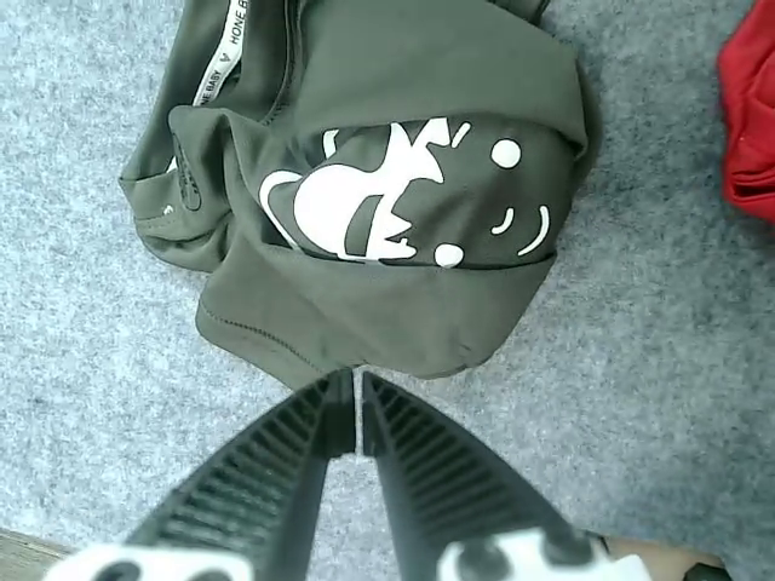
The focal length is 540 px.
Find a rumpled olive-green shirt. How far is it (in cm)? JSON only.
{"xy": [400, 85], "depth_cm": 19.6}
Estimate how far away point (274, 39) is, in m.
0.223
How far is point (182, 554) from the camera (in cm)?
7.5
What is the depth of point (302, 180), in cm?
19.8
